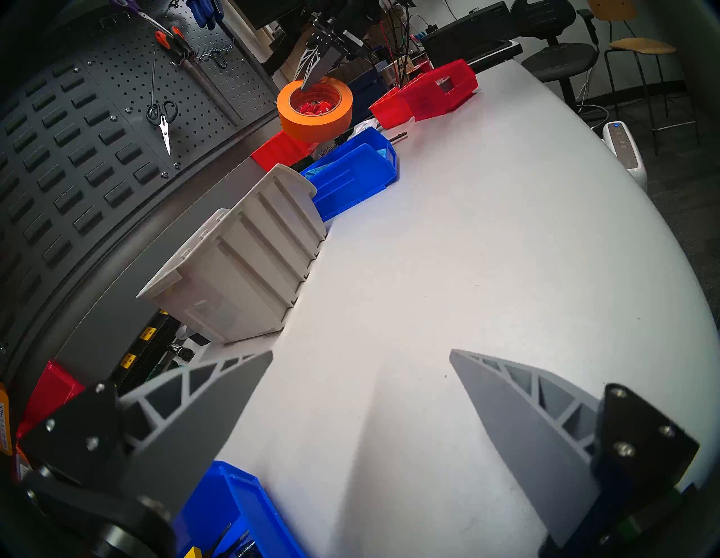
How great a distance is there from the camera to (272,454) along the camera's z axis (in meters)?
0.19

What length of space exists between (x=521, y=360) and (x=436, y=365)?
0.05 metres

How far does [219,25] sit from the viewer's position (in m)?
0.63

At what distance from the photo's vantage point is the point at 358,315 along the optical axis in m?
0.25

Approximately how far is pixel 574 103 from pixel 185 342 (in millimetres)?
2166

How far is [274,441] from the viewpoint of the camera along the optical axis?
19.7 centimetres

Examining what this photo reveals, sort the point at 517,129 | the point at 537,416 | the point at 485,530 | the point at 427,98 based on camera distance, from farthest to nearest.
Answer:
the point at 427,98, the point at 517,129, the point at 485,530, the point at 537,416

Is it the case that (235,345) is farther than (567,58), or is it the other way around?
(567,58)

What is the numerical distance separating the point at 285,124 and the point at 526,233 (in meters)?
0.37

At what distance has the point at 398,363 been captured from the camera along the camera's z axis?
0.608 feet

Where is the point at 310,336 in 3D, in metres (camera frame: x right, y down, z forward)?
(-0.048, 0.056, 0.265)

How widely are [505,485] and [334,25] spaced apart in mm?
508

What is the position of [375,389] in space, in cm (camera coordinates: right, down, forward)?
(1.1, 7.4, 18.1)

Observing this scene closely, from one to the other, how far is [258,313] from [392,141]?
500 mm

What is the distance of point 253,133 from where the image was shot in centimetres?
70.7

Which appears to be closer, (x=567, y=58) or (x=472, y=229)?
(x=472, y=229)

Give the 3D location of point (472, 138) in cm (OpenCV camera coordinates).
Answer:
(16.6, -20.8, 37.8)

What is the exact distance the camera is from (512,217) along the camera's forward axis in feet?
0.72

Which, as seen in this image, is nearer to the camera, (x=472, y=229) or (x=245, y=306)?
(x=472, y=229)

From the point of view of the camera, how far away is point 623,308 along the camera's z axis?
12.3 cm

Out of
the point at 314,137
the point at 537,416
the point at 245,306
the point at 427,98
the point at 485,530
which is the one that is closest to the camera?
the point at 537,416

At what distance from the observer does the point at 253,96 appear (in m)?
0.71

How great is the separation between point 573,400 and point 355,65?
1459 millimetres
